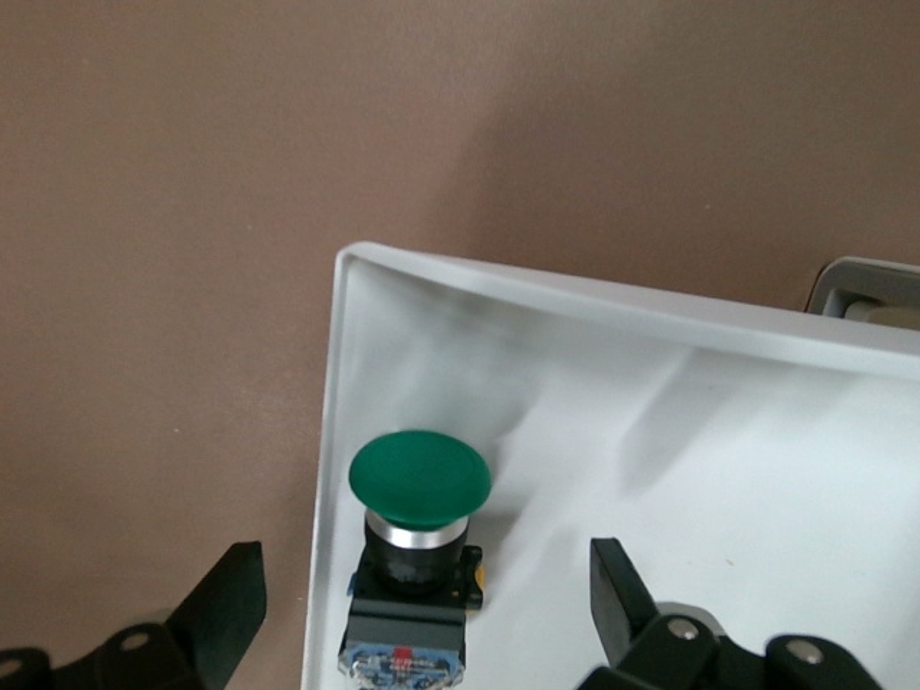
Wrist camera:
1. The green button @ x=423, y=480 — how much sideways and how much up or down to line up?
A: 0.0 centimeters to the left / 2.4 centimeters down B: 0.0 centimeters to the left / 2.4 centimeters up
B
